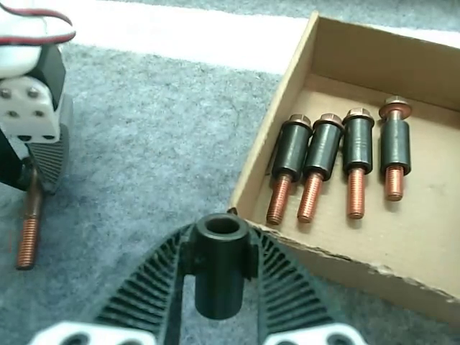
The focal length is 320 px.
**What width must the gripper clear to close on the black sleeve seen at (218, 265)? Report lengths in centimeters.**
2.2 centimeters.

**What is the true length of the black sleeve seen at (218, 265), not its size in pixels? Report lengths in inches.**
1.5 inches.

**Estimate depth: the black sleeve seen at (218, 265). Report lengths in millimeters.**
113 millimeters.

